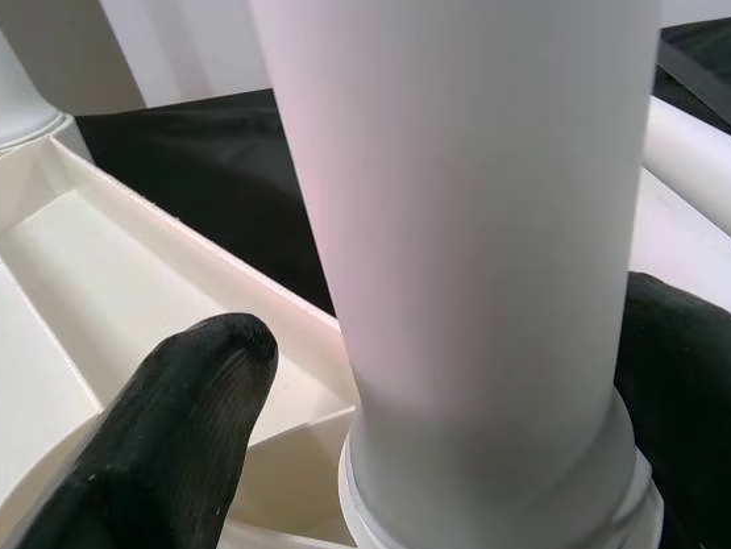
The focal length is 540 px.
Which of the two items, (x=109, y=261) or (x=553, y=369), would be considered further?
(x=109, y=261)

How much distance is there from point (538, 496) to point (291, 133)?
54 millimetres

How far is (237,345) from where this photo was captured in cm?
8.3

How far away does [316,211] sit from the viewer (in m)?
0.07

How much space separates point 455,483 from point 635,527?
0.03 meters

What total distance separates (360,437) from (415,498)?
15 mm

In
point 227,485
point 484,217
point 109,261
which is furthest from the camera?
point 109,261

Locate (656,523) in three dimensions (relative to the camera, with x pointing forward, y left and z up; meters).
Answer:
(0.070, -0.039, -0.033)

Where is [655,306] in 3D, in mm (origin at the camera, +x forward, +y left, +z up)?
(70, -39, -4)

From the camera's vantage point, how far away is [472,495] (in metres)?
0.07

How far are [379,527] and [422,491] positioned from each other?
0.01 metres

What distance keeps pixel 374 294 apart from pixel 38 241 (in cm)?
31.2

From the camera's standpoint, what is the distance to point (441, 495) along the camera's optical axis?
70mm

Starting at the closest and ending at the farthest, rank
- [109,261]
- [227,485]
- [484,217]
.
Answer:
1. [484,217]
2. [227,485]
3. [109,261]

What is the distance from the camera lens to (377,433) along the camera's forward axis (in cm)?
7.5

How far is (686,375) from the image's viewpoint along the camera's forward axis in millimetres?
64

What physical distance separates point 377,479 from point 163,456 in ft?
0.11

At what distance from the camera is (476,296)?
0.181 feet

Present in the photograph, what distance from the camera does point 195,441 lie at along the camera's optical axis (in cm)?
6.6

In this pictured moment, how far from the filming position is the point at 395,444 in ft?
0.23

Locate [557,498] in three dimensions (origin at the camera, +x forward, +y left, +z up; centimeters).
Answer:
(6.8, -2.5, -2.9)
